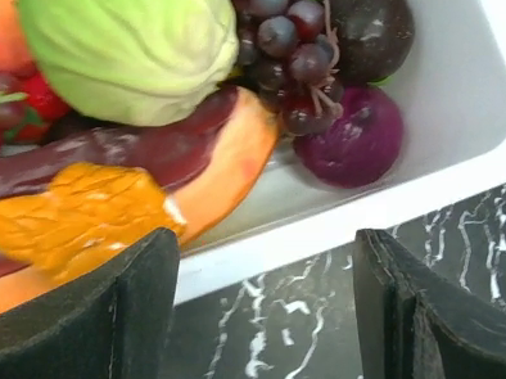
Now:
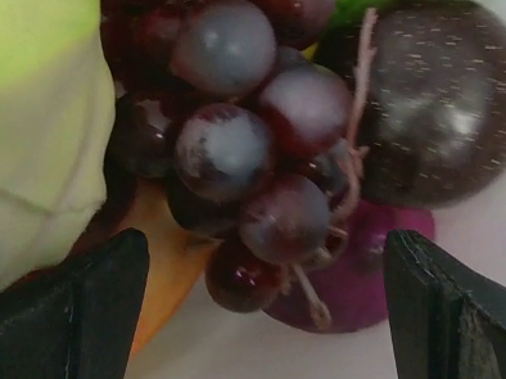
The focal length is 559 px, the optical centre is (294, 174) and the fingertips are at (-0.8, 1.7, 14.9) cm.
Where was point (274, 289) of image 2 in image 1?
[313, 118]
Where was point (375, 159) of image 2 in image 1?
[344, 47]
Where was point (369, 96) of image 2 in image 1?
[334, 17]
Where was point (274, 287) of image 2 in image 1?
[313, 115]
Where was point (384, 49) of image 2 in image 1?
out of view
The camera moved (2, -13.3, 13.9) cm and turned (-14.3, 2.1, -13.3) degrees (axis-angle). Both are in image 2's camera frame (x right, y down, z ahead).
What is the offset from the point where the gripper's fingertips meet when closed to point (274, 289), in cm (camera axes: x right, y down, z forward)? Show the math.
In image 1: (313, 118)
Lens distortion: small
Without the rotation = (313, 118) rotated by (14.3, -2.1, 13.3) degrees = (323, -24)
Shift in y = -24 - 289 = -313 px
Pixels from centre = -24 - 174 = -198 px
Depth = (focal length * move down - pixels from centre * move ahead) / shift = (559 * (-13.3) - (-198) * 13.9) / (-313) = (-7434.7 - (-2752.2)) / (-313) = -4682.5 / (-313) = 15.0 cm
Right of the camera = (x - centre x) * depth / focal length = (274 - 294) * 15.0 / 559 = -0.5 cm
Down from the camera = (y - centre y) * depth / focal length = (289 - 174) * 15.0 / 559 = 3.1 cm
Offset = (right, down, depth) - fingertips = (-0.5, 3.1, 15.0) - (-0.8, 1.7, 14.9) = (0.3, 1.4, 0.1) cm
Between the fingers? yes
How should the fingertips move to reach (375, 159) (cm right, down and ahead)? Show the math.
In image 1: (344, 47)
Lens distortion: small
Without the rotation = (344, 47) rotated by (14.3, -2.1, 13.3) degrees = (375, -95)
Shift in y = -95 - 159 = -254 px
Pixels from centre = -95 - 174 = -269 px
Depth = (focal length * move down - pixels from centre * move ahead) / shift = (559 * (-13.3) - (-269) * 13.9) / (-254) = (-7434.7 - (-3739.1)) / (-254) = -3695.6 / (-254) = 14.5 cm
Right of the camera = (x - centre x) * depth / focal length = (375 - 294) * 14.5 / 559 = 2.1 cm
Down from the camera = (y - centre y) * depth / focal length = (159 - 174) * 14.5 / 559 = -0.4 cm
Offset = (right, down, depth) - fingertips = (2.1, -0.4, 14.5) - (-0.8, 1.7, 14.9) = (2.9, -2.1, -0.4) cm
Between the fingers? maybe
